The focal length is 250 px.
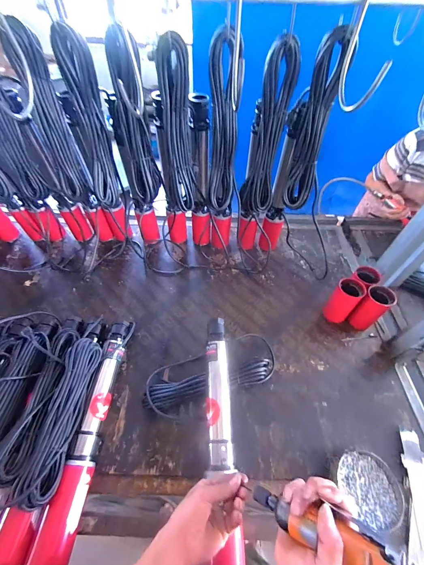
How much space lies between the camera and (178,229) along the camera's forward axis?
1.045 m

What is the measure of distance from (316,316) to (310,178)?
47.7 centimetres

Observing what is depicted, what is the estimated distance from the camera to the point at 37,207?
36.94 inches

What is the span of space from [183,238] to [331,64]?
0.740 m

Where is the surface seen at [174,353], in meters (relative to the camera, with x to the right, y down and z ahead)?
(-0.119, 0.223, 0.778)

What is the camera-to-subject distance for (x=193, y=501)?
0.367 m

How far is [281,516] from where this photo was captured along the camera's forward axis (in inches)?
12.57

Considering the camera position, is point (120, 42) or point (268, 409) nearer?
point (120, 42)

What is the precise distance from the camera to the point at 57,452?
528mm

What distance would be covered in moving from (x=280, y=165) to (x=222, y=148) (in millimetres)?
302

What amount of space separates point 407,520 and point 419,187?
1125 mm

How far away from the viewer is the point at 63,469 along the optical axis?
0.527 m

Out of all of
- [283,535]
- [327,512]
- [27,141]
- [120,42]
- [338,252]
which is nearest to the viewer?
[327,512]

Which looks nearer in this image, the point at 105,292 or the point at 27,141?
the point at 27,141

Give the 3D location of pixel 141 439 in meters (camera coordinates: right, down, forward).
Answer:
(-0.180, 0.401, 0.632)

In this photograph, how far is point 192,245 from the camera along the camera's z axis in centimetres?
108.8

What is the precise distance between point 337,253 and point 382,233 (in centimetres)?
29.2

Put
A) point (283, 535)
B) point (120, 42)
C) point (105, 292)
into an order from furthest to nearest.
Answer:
point (105, 292), point (120, 42), point (283, 535)

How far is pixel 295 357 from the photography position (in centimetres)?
77.9

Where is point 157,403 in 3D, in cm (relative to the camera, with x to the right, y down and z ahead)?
(-14.3, 31.9, 65.3)

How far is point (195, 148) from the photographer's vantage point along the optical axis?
0.737 meters

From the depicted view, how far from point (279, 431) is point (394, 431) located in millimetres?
299

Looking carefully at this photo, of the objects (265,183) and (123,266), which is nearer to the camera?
(265,183)
